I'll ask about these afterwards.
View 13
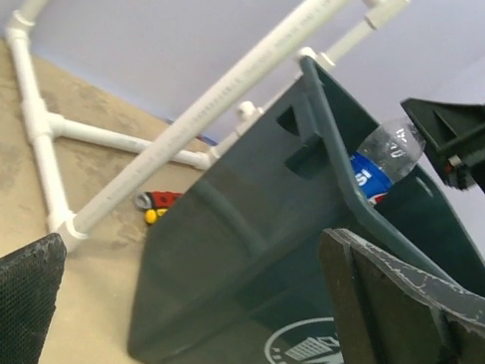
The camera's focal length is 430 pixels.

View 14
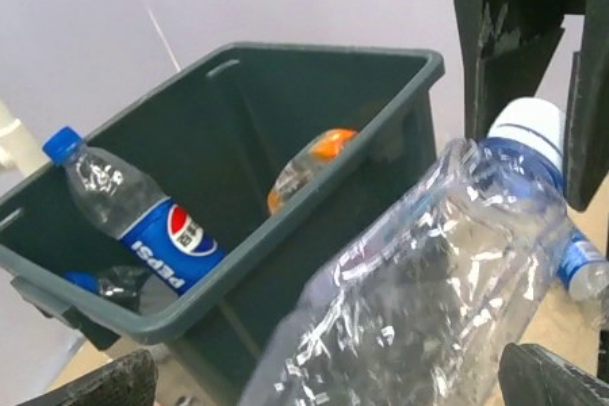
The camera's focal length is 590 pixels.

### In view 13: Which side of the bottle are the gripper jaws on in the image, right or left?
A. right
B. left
B. left

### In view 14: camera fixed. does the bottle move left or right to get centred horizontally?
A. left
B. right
B. right

